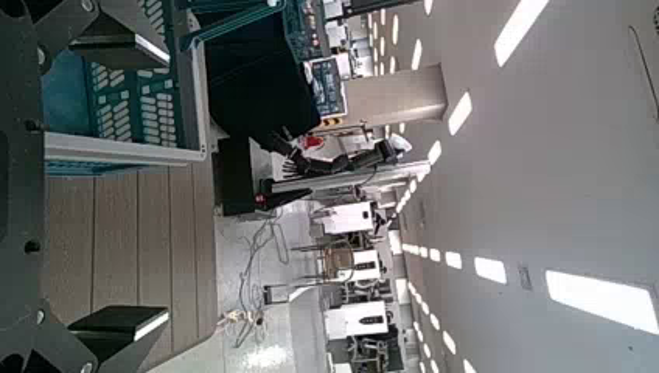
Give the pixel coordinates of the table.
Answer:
[132, 233]

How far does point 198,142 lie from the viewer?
1.308 feet

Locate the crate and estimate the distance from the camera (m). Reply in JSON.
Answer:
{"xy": [117, 94], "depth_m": 0.426}

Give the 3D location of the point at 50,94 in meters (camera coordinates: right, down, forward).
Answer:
(-0.335, -0.114, 0.398)

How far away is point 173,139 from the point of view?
1.325 ft

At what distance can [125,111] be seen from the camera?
42.3 cm

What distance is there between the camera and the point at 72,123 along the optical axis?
0.42 m

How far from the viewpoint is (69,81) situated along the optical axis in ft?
1.38

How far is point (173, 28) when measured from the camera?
0.40 m

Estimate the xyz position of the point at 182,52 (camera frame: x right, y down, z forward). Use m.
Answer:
(-0.178, -0.164, 0.401)

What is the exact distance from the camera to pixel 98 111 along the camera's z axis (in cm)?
43.4

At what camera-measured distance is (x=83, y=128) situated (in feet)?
1.41
